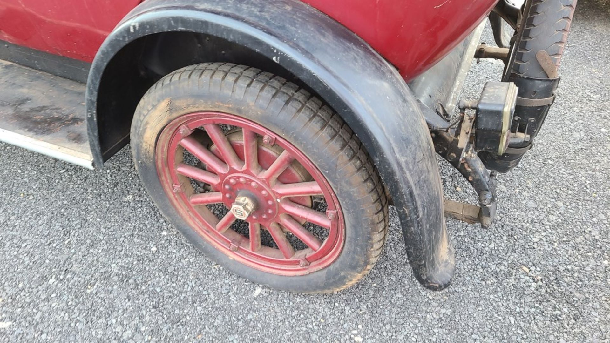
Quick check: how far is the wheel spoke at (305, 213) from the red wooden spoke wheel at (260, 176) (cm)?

16.0 cm

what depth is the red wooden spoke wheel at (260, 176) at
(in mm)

1481 mm

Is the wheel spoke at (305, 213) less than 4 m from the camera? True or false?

true

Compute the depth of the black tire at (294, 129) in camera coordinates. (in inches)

51.5 in

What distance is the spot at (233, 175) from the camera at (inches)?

60.0 in

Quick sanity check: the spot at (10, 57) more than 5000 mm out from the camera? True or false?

false

